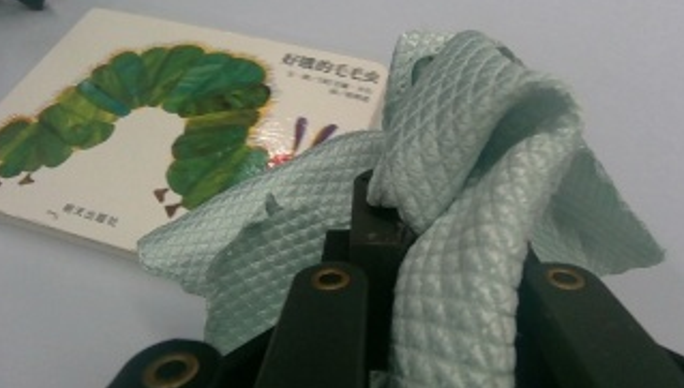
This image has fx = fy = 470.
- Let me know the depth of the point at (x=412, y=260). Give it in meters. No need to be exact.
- It's roughly 0.08 m from the lens.
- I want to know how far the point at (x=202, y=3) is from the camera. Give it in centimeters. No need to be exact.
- About 29 cm.
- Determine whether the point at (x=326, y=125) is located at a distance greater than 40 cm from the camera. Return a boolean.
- false
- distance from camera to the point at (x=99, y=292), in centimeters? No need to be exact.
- About 20 cm from the camera.
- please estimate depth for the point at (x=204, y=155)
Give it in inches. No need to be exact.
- The camera is 8 in from the point at (x=204, y=155).
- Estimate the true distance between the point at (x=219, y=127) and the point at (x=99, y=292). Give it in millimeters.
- The distance is about 85 mm.
